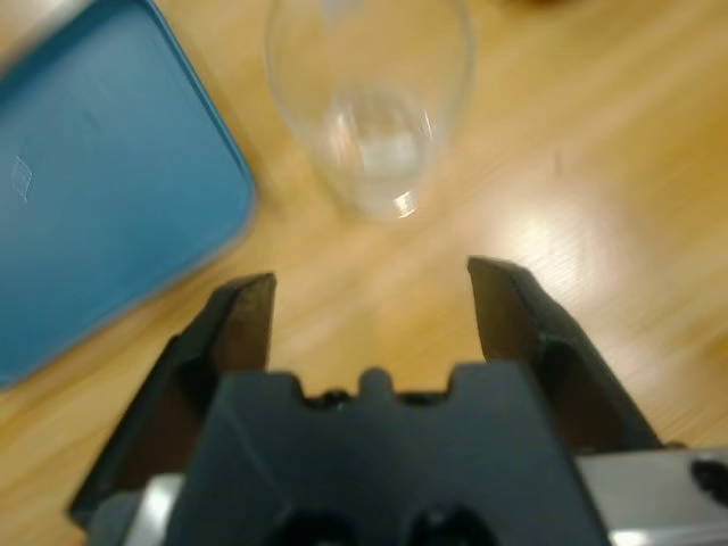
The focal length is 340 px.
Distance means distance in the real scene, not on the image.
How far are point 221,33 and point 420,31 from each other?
11.7 centimetres

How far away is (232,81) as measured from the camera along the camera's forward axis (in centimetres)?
19.9

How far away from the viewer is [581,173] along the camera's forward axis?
0.190 metres

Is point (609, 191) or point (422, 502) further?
point (609, 191)

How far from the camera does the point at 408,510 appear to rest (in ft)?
0.131

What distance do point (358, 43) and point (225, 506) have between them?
228mm

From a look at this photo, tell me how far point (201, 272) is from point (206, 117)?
0.092 m

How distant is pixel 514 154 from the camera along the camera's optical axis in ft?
0.628

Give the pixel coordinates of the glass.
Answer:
[369, 115]

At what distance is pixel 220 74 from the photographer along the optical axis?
0.200 m

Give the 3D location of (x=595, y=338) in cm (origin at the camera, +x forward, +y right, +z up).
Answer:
(19.4, 12.9, -2.5)

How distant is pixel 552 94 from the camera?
0.188 meters

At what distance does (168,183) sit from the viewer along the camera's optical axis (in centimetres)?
20.3

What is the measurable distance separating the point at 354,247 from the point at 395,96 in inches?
3.52

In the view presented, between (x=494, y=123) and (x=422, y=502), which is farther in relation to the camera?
(x=494, y=123)

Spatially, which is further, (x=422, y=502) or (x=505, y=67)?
(x=505, y=67)

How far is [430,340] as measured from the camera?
20.0 centimetres

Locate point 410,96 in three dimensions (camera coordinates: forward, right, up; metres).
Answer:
(0.193, 0.022, 0.114)
